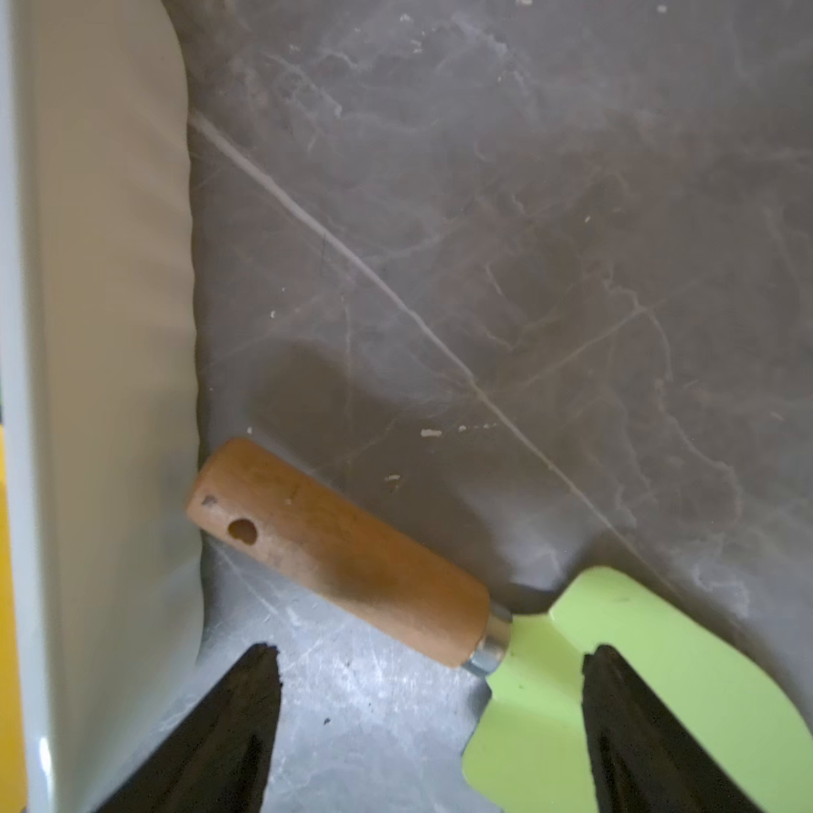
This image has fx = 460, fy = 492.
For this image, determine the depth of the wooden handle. 10.8 centimeters
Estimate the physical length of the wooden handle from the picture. 8.0 centimeters
